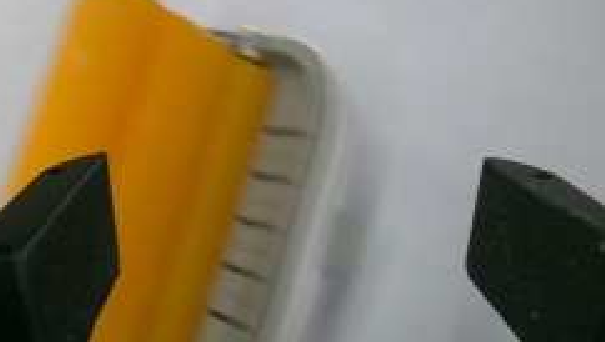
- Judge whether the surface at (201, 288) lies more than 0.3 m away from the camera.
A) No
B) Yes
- A
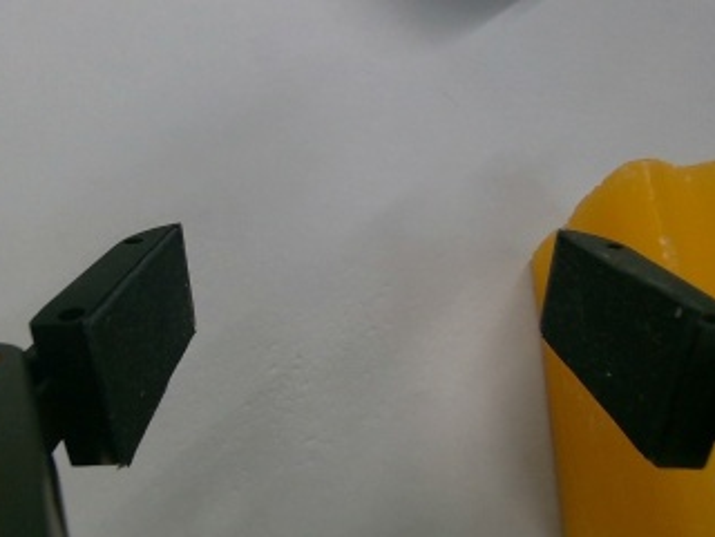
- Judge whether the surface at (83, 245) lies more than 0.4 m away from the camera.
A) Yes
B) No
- B
